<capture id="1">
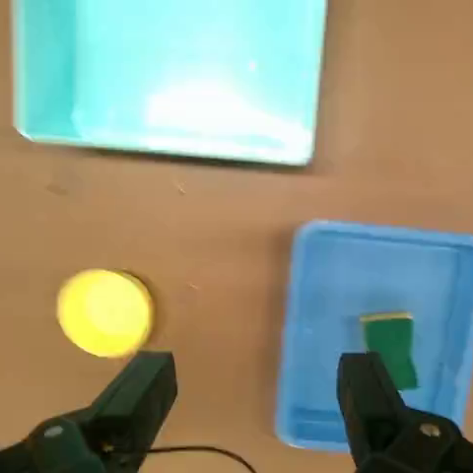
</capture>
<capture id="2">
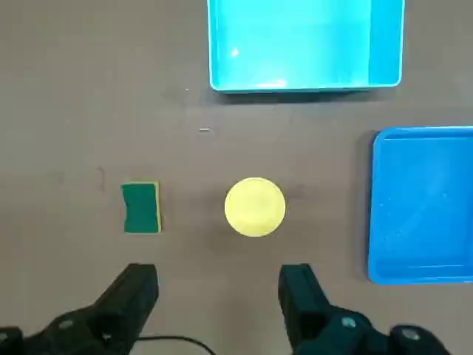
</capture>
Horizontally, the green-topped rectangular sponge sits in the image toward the left.
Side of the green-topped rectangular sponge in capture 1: right.
